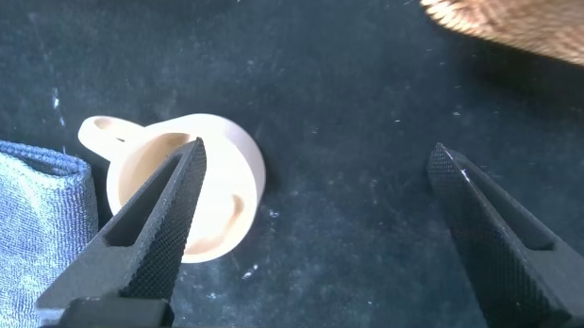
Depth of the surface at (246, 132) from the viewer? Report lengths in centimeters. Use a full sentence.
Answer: The z-distance from the camera to the surface at (246, 132) is 13.6 centimeters.
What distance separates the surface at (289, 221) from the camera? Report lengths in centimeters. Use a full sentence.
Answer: Looking through the camera, the surface at (289, 221) is about 14.9 centimeters away.
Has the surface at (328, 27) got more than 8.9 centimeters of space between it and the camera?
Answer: yes
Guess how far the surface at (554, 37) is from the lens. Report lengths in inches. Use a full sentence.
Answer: In camera coordinates, the surface at (554, 37) has a depth of 4.4 inches.
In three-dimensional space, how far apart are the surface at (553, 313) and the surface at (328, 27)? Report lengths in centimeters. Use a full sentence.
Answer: The real-world distance between the surface at (553, 313) and the surface at (328, 27) is approximately 11.4 centimeters.
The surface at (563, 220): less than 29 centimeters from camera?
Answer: yes
